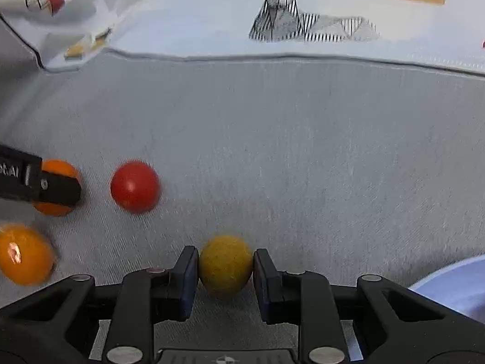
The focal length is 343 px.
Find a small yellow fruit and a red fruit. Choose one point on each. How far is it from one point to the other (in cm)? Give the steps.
Small yellow fruit: pixel (225, 270), depth ≈ 13.2 cm
Red fruit: pixel (134, 186), depth ≈ 19.9 cm
Difference in the image plane ≈ 6.3 cm
Depth difference = 19.9 - 13.2 = 6.7 cm
Distance = √(difference in the image plane² + depth difference²) = √(6.3² + 6.7²) = 9.2 cm
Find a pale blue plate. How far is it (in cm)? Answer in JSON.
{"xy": [473, 281], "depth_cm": 12.5}
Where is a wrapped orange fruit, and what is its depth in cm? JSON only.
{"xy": [22, 253], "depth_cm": 16.8}
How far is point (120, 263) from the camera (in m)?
0.189
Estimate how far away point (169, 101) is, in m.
0.267
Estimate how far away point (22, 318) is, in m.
0.067
